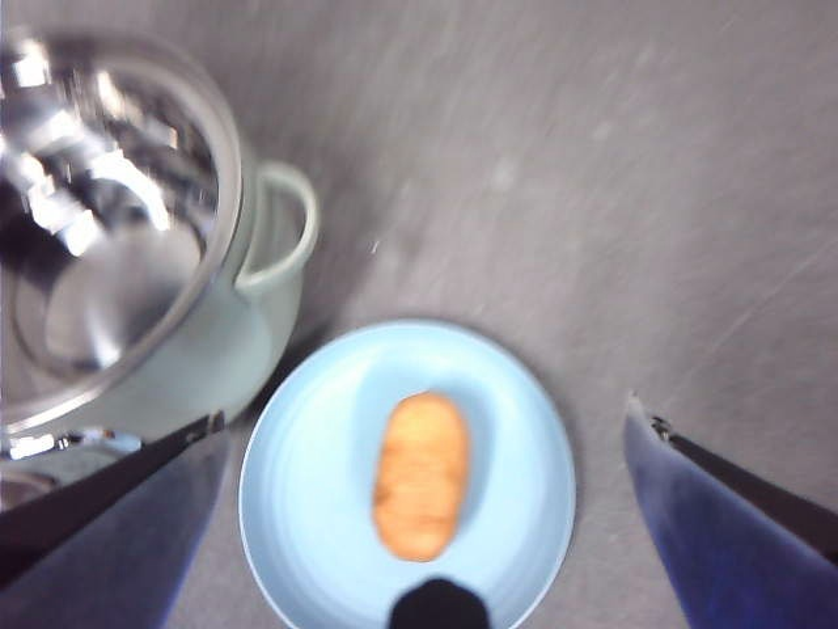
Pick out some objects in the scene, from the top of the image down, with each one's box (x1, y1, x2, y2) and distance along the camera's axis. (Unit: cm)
- metal pot: [0, 35, 319, 511], 42.6 cm
- light blue plate: [240, 321, 575, 629], 36.2 cm
- orange bread roll: [373, 392, 469, 561], 32.0 cm

